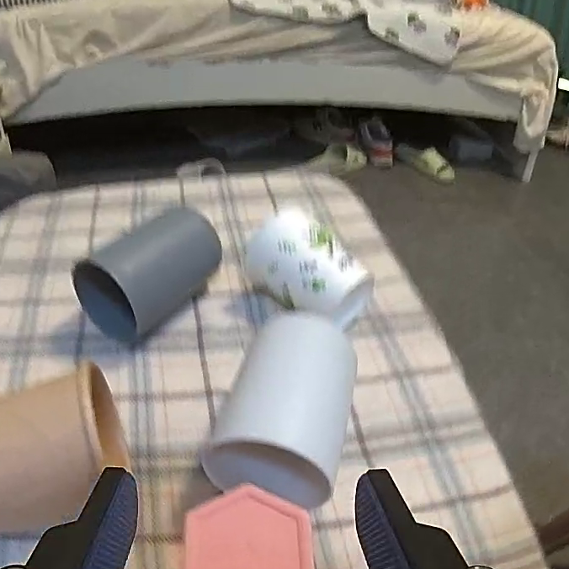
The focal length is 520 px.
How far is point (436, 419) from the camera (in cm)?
33.4
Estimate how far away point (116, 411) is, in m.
0.307
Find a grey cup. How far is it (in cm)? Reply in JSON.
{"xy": [144, 276], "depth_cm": 34.8}
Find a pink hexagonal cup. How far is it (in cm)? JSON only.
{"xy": [247, 542], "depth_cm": 18.0}
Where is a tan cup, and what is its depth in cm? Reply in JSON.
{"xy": [22, 458], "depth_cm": 22.6}
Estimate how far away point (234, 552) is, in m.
0.177
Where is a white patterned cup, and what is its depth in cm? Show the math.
Position in the image: (298, 261)
Edge pixels: (256, 231), (365, 307)
Span in the image = sqrt((365 - 256)^2 + (307 - 231)^2) = 133 px
True span ≈ 10.0 cm
Distance from the camera = focal length * true span / span in the image = 520 * 10.0 / 133 = 39.1 cm
